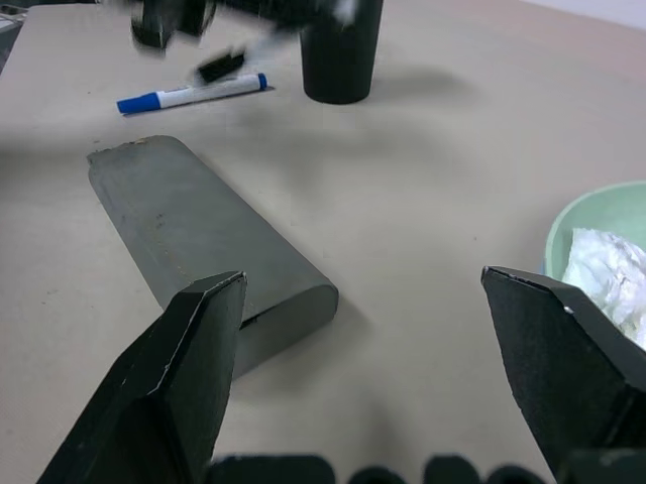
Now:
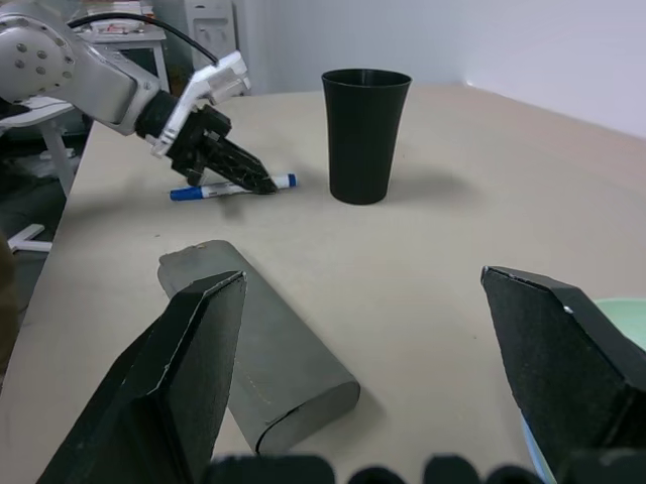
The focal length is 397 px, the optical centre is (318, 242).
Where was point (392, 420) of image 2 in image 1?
[378, 333]
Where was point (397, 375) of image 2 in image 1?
[384, 282]
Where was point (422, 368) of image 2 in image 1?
[414, 274]
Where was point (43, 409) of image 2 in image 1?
out of view
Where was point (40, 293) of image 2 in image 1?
out of view
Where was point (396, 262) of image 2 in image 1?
[381, 162]
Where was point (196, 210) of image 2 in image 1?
[144, 113]
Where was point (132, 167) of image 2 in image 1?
[69, 71]
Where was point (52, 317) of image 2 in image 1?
out of view
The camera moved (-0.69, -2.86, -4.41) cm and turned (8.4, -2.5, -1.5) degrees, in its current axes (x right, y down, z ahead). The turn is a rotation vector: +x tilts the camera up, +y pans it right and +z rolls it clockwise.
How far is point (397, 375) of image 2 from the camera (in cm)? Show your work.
Same point in image 1: (384, 282)
Lens distortion: small
With the camera's turn undone = (384, 282) rotated by (-8.4, 2.5, 1.5) degrees = (402, 345)
Disparity in y = 345 - 375 = -30 px
Pixels from centre = 345 - 242 = 103 px
Depth = (focal length * move down - pixels from centre * move ahead) / disparity = (397 * (-2.86) - 103 * (-4.41)) / (-30) = (-1135.42 - (-454.23)) / (-30) = -681.19 / (-30) = 22.7 cm
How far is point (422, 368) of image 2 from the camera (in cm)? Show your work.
Same point in image 1: (414, 274)
Lens distortion: small
With the camera's turn undone = (414, 274) rotated by (-8.4, 2.5, 1.5) degrees = (433, 337)
Disparity in y = 337 - 368 = -31 px
Pixels from centre = 337 - 242 = 95 px
Depth = (focal length * move down - pixels from centre * move ahead) / disparity = (397 * (-2.86) - 95 * (-4.41)) / (-31) = (-1135.42 - (-418.95)) / (-31) = -716.47 / (-31) = 23.1 cm
